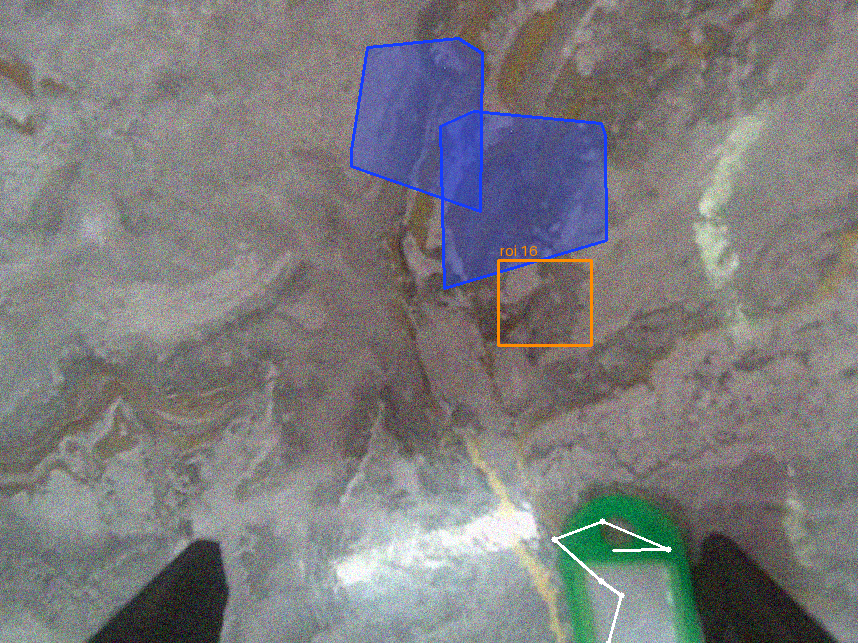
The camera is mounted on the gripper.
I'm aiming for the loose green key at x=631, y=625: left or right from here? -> Right.
